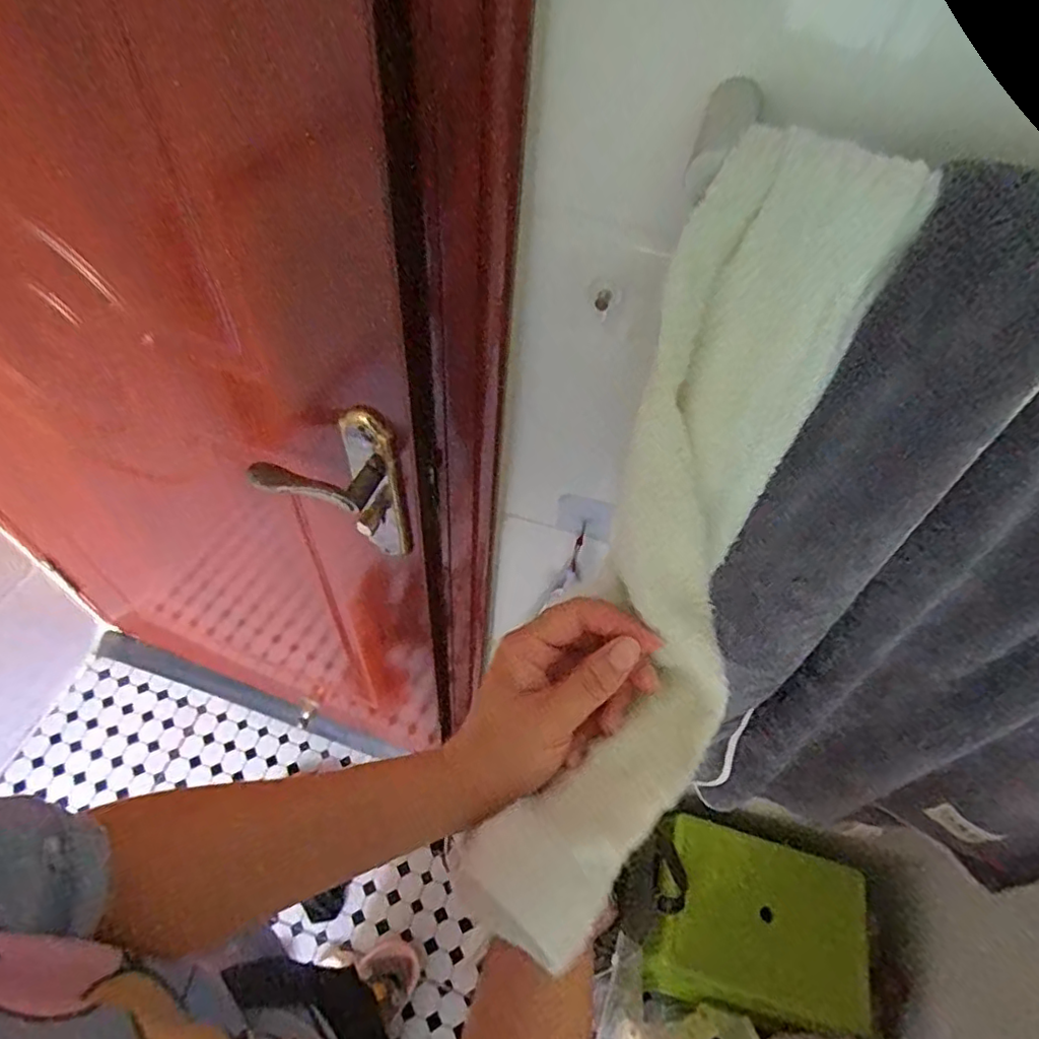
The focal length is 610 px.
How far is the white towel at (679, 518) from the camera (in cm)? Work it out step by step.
Endpoints: (842, 140), (511, 943)
True span: about 38.5 cm
Span in the image = sqrt((842 - 511)^2 + (943 - 140)^2) = 869 px
Depth = focal length * true span / span in the image = 610 * 38.5 / 869 = 27.0 cm
